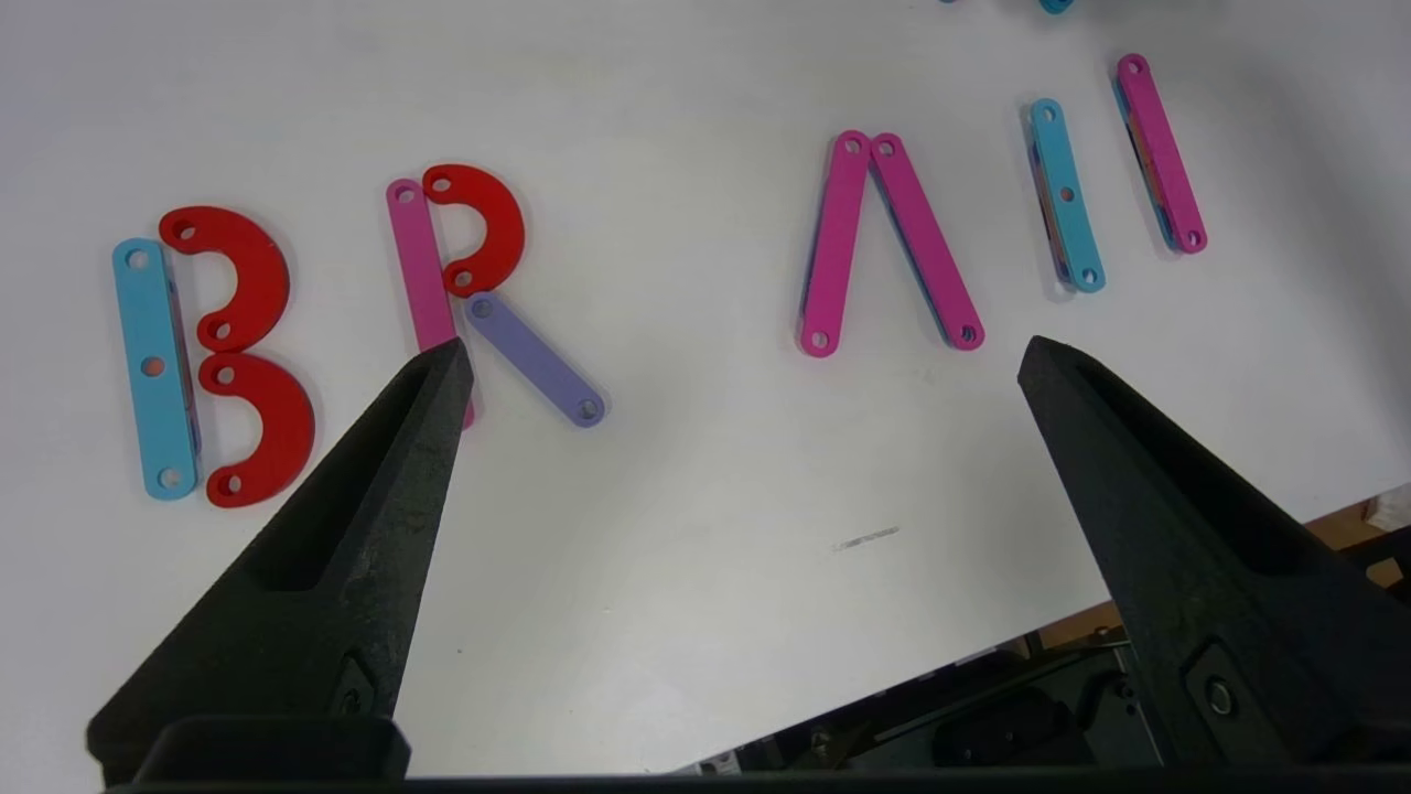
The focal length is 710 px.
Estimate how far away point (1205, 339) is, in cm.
42.6
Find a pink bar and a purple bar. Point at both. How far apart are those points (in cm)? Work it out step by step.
Pink bar: at (423, 281), depth ≈ 34.9 cm
Purple bar: at (534, 360), depth ≈ 35.1 cm
Gap in the image plane ≈ 6.6 cm
Depth gap = 35.1 - 34.9 = 0.2 cm
Straight-line distance = √(gap in the image plane² + depth gap²) = √(6.6² + 0.2²) = 6.6 cm
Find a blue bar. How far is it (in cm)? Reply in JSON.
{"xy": [153, 369], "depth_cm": 31.9}
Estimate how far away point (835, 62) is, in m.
0.41
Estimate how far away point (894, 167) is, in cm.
39.9
